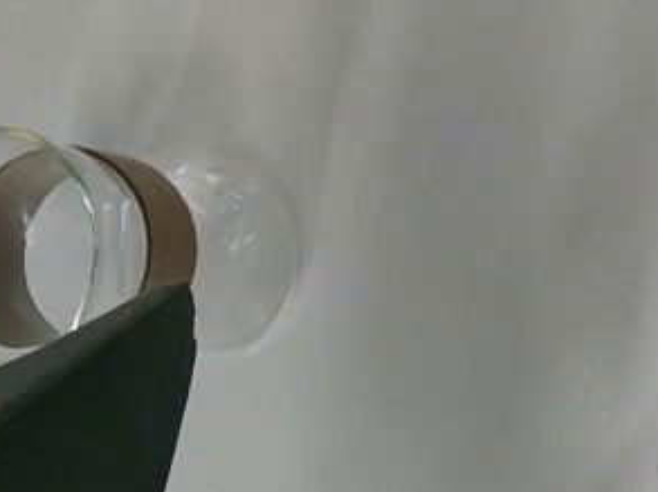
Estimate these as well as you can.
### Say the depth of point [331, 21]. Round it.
around 37 centimeters

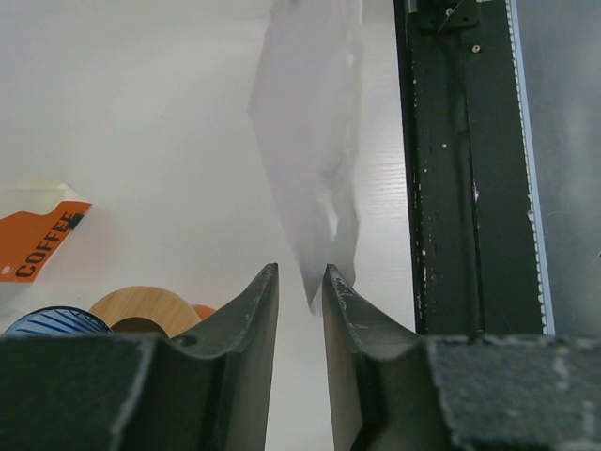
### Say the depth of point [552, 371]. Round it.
around 3 centimeters

